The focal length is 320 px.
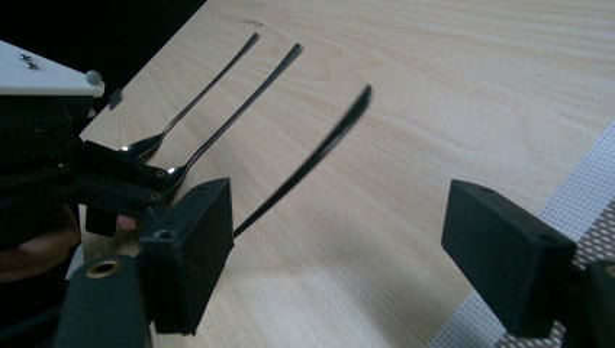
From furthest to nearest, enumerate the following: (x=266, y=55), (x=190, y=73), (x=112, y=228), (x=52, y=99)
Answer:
(x=190, y=73)
(x=266, y=55)
(x=112, y=228)
(x=52, y=99)

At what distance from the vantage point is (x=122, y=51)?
71.6 cm

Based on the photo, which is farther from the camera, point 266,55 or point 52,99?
point 266,55

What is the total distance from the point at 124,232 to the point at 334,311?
0.648 ft

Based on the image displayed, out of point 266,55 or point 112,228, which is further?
point 266,55

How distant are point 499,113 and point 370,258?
86 mm

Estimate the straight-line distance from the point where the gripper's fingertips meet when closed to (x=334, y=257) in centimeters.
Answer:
4.7

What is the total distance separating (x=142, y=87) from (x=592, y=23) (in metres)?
0.434

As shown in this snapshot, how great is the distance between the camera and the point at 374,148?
166 millimetres

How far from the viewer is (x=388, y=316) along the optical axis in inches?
4.78

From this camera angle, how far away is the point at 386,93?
0.181 meters

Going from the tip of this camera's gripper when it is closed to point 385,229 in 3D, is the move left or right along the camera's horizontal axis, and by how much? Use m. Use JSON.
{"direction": "right", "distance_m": 0.026}

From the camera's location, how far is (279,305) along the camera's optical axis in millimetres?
148

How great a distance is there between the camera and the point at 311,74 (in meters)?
0.229

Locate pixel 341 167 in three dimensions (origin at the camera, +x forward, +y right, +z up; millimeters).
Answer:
(171, 19, 3)

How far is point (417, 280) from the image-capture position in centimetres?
12.3

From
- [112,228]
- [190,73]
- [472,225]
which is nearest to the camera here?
[472,225]

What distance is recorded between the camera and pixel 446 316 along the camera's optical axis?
0.367 feet

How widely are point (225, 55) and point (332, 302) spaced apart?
0.275 meters

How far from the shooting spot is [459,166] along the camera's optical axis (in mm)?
137

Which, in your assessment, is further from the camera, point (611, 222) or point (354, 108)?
point (354, 108)

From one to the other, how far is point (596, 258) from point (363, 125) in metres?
0.113

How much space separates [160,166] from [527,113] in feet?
0.870

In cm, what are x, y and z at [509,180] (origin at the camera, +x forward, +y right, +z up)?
(12.4, 8.0, -0.3)

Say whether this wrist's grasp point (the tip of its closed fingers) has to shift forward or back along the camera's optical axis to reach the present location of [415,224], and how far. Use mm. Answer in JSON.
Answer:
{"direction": "forward", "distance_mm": 22}

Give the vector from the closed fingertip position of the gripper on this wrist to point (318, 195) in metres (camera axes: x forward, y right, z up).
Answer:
(0.057, -0.003, -0.005)

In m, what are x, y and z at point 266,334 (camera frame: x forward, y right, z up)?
(0.144, -0.019, -0.074)
